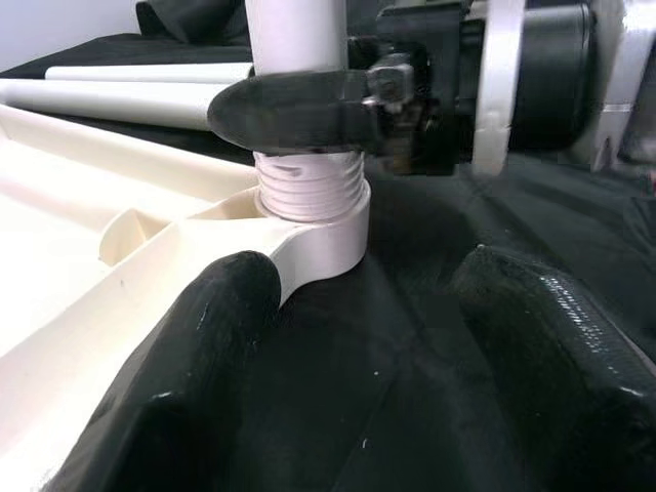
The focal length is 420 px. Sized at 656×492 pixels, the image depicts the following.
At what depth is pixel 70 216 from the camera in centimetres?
22.2

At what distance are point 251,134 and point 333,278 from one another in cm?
7.5

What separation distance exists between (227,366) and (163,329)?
0.039ft

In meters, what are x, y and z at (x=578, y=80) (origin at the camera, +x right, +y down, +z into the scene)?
(0.071, -0.048, 0.118)

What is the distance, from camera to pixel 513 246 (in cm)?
19.4

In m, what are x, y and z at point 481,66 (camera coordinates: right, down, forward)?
(0.044, -0.053, 0.122)

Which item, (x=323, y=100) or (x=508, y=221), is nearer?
(x=323, y=100)

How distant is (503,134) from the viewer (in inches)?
5.06

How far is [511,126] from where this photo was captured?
0.423 feet

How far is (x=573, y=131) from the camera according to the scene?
127 mm

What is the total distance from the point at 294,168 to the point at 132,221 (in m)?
0.08

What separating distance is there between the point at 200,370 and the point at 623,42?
0.13m

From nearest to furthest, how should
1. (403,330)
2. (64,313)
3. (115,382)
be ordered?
1. (115,382)
2. (64,313)
3. (403,330)

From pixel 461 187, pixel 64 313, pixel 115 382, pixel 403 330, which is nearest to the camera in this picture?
pixel 115 382

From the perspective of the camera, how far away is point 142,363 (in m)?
0.06

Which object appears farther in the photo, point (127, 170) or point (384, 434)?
point (127, 170)

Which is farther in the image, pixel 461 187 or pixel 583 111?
pixel 461 187

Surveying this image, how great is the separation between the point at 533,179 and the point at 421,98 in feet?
0.47

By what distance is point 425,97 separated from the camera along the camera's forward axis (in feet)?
0.42

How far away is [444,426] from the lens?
5.09 inches

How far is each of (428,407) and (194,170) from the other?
0.545 feet

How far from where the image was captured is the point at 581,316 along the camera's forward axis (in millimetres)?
64

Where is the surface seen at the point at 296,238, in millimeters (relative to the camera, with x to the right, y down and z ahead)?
(-14, -3, 165)
